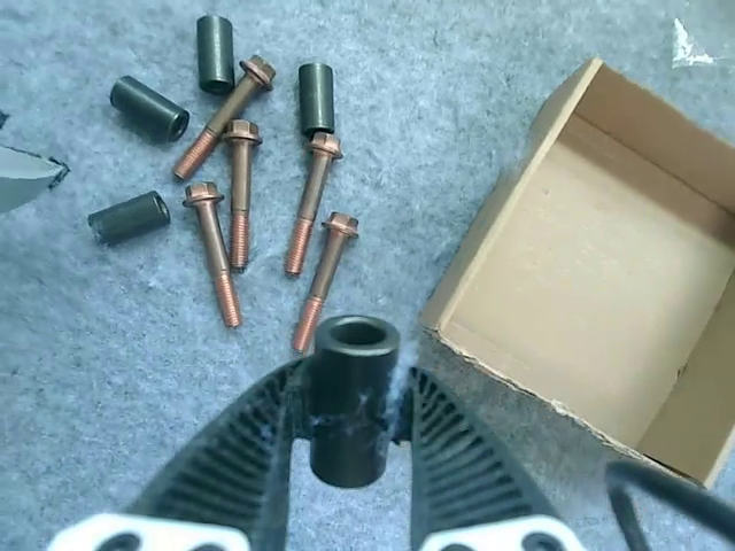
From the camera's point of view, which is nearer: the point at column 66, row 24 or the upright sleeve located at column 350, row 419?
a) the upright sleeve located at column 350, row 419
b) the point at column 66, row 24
a

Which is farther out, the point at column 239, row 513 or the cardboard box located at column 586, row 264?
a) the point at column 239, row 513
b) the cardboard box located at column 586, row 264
b

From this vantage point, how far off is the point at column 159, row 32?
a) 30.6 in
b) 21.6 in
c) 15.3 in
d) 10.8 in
d

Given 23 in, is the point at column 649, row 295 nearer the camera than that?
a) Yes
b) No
a

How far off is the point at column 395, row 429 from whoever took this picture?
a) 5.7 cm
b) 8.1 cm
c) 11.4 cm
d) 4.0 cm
c

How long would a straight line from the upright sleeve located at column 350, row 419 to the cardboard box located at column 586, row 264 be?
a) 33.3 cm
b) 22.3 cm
b

